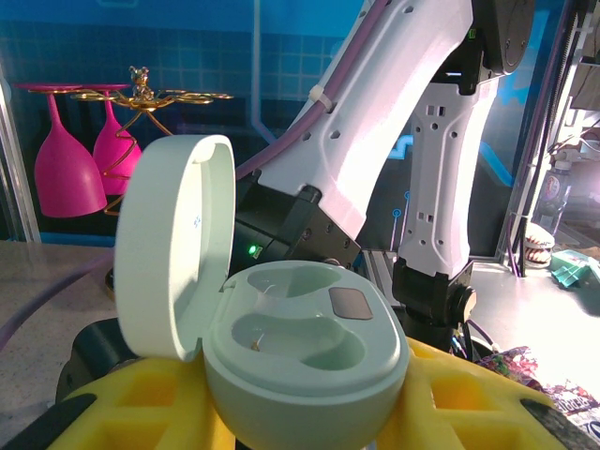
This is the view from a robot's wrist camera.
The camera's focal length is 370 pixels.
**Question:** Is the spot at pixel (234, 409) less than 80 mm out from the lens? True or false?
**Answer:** true

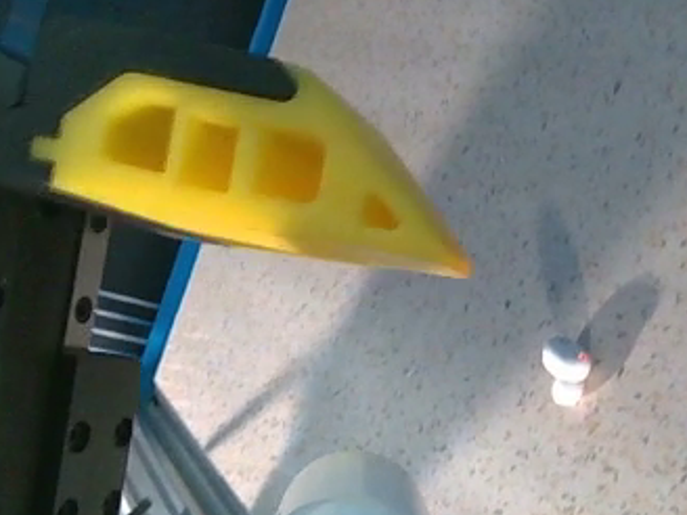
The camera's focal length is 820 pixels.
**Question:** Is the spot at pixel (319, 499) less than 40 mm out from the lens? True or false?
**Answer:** false

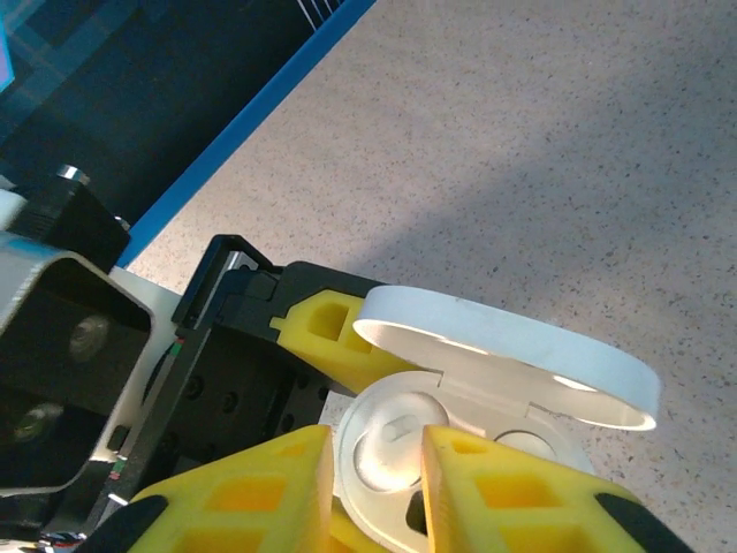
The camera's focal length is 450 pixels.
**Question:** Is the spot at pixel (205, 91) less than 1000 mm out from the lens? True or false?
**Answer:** true

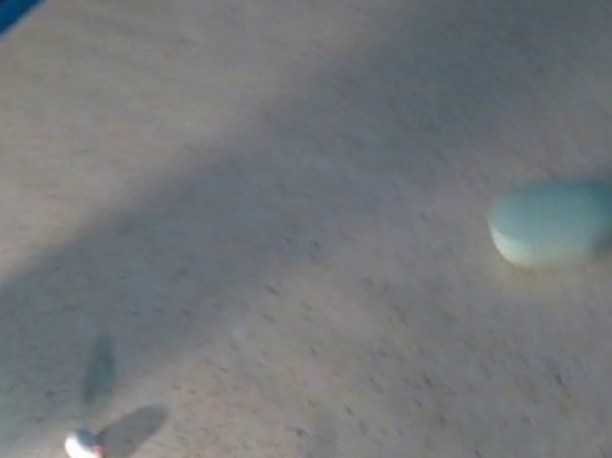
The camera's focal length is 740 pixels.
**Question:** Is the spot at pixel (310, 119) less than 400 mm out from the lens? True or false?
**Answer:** false

